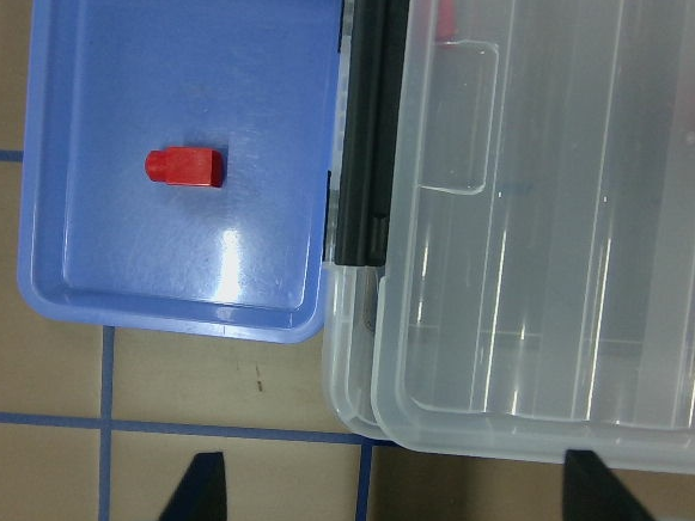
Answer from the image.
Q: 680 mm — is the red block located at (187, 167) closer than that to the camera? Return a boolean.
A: True
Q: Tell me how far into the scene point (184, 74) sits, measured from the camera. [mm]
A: About 483 mm.
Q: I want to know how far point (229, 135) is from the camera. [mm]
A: About 488 mm.
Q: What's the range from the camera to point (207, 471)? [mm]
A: About 133 mm.
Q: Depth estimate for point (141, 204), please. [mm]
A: About 494 mm.
